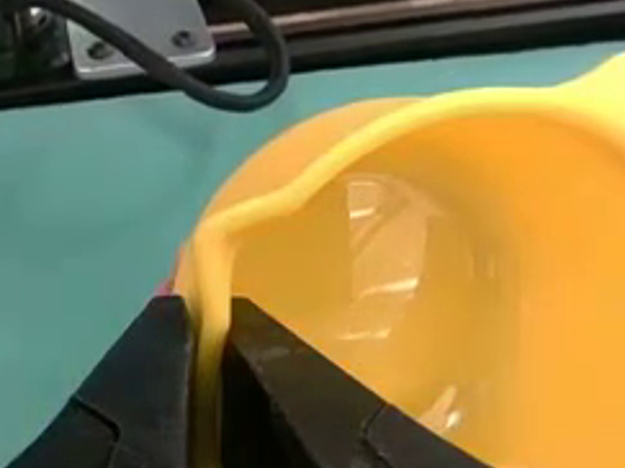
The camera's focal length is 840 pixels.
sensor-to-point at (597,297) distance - 13.9cm.
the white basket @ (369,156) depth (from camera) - Not in this picture.
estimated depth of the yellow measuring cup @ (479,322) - 14.5cm.
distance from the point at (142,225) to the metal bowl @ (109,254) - Metal bowl not found.
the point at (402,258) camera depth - 14.2cm.
